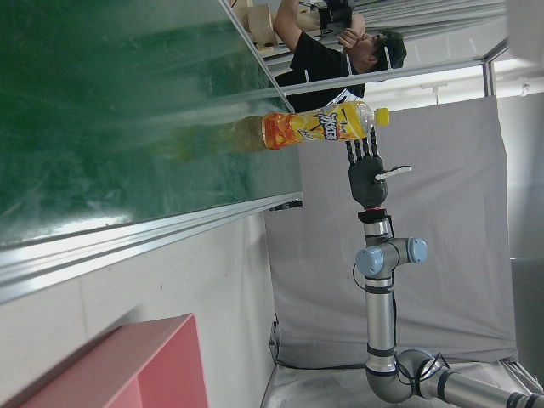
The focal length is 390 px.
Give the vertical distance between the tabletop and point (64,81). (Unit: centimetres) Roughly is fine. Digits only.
0
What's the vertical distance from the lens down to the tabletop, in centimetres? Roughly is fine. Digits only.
12
